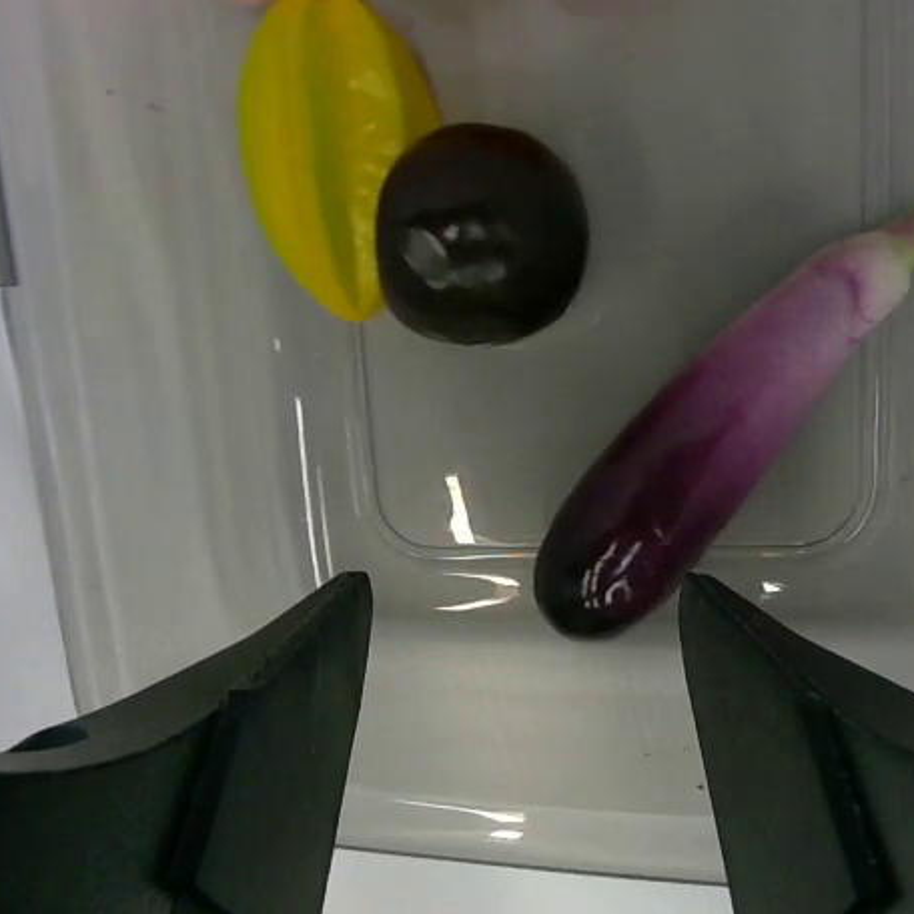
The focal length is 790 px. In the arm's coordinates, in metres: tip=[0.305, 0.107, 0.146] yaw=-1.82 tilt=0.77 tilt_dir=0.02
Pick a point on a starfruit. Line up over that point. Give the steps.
Starfruit: at (333, 99)
Where the gripper would land: (603, 512)
Error right in the picture ≈ -0.079 m
Error up in the picture ≈ 0.123 m
Picture right, in the arm's axes = (cos(yaw), sin(yaw)) = (cos(-1.82), sin(-1.82)) = (-0.247, -0.969)
Picture up, in the arm's axes = (-sin(yaw), cos(yaw)) = (0.969, -0.247)
Move = error right × picture right + error up × picture up = -0.079 × (-0.247, -0.969) + 0.123 × (0.969, -0.247) = (0.139, 0.046) m
Goal = tip + move = (0.305, 0.107) + (0.139, 0.046) = (0.444, 0.153) m
Distance to move = √(0.139² + 0.046²) = 0.146 m
Lined up already (within 0.02 m)? 0.146 ≥ 0.02, so no
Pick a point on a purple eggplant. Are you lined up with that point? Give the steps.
Purple eggplant: at (658, 496)
Where the gripper would land: (603, 512)
Error right in the picture ≈ 0.016 m
Error up in the picture ≈ 0.006 m
Picture right, in the arm's axes = (cos(yaw), sin(yaw)) = (cos(-1.82), sin(-1.82)) = (-0.247, -0.969)
Picture up, in the arm's axes = (-sin(yaw), cos(yaw)) = (0.969, -0.247)
Move = error right × picture right + error up × picture up = 0.016 × (-0.247, -0.969) + 0.006 × (0.969, -0.247) = (0.002, -0.017) m
Goal = tip + move = (0.305, 0.107) + (0.002, -0.017) = (0.307, 0.090) m
Distance to move = √(0.002² + (-0.017)²) = 0.017 m
Lined up (within 0.02 m)? 0.017 < 0.02, so yes
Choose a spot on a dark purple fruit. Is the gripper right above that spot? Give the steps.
Dark purple fruit: at (480, 219)
Where the gripper would land: (603, 512)
Error right in the picture ≈ -0.029 m
Error up in the picture ≈ 0.083 m
Picture right, in the arm's axes = (cos(yaw), sin(yaw)) = (cos(-1.82), sin(-1.82)) = (-0.247, -0.969)
Picture up, in the arm's axes = (-sin(yaw), cos(yaw)) = (0.969, -0.247)
Move = error right × picture right + error up × picture up = -0.029 × (-0.247, -0.969) + 0.083 × (0.969, -0.247) = (0.088, 0.008) m
Goal = tip + move = (0.305, 0.107) + (0.088, 0.008) = (0.393, 0.115) m
Distance to move = √(0.088² + 0.008²) = 0.088 m
Lined up (within 0.02 m)? 0.088 ≥ 0.02, so no
